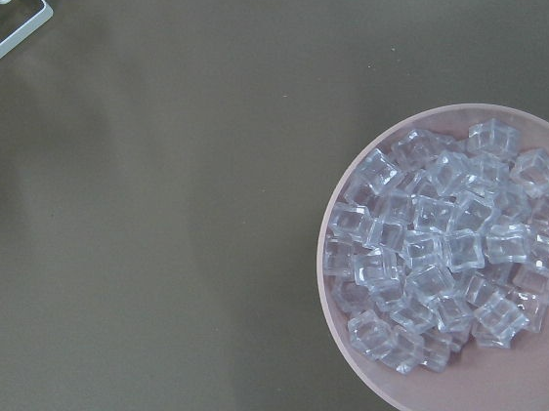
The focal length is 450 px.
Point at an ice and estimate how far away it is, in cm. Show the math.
Pixel: (491, 137)
Edges: (469, 132), (518, 144)
Apparent size = √((518 − 469)² + (144 − 132)²) = 50 px
Real size ≈ 3.3 cm
Depth = focal length × real size / apparent size = 450 × 3.3 / 50 = 29.7 cm
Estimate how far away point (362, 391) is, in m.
0.365
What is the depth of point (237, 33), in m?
0.380
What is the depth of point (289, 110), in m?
0.377
